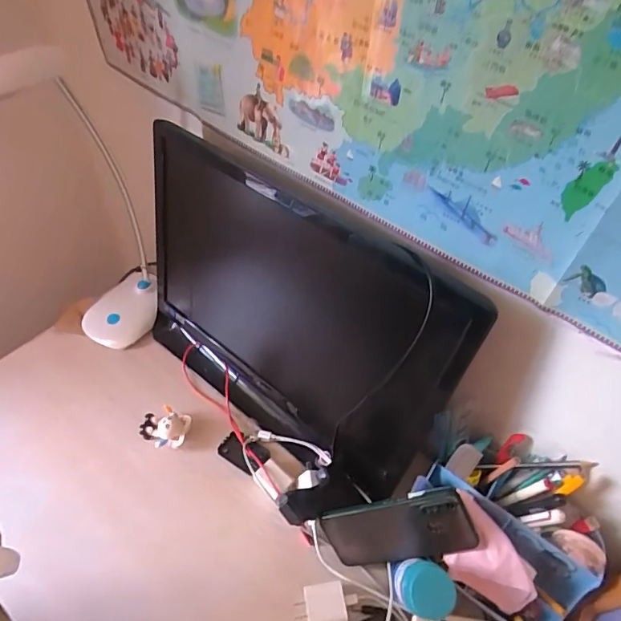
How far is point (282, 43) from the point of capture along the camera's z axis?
0.413 m

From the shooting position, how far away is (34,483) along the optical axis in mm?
603

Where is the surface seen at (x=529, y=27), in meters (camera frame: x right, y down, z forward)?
(0.140, -0.181, 0.301)

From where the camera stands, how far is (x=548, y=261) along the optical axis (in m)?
0.377

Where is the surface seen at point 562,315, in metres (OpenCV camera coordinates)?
(0.214, 0.004, 0.399)

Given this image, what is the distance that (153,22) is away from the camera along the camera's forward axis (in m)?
0.492

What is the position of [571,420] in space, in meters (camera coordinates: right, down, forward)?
(0.259, 0.109, 0.467)

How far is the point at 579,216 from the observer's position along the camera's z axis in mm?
344

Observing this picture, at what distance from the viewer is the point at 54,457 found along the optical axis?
62.1 cm

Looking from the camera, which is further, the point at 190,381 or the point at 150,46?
the point at 190,381

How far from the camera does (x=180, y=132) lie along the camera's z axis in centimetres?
51.8

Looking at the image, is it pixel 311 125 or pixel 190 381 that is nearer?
pixel 311 125

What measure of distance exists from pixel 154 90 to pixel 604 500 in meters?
0.678

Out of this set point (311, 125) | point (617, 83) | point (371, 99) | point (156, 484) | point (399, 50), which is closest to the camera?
point (617, 83)

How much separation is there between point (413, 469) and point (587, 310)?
275 mm

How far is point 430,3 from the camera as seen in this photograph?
0.329m

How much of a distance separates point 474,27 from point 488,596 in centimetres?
53.5

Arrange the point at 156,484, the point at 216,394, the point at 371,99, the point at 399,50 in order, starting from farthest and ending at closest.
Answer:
1. the point at 216,394
2. the point at 156,484
3. the point at 371,99
4. the point at 399,50

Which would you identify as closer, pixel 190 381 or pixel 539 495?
pixel 539 495

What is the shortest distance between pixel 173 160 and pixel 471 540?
21.02 inches

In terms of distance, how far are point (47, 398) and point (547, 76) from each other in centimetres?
68.7

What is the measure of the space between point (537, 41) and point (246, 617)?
59.1 centimetres

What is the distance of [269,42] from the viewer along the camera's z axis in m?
0.426
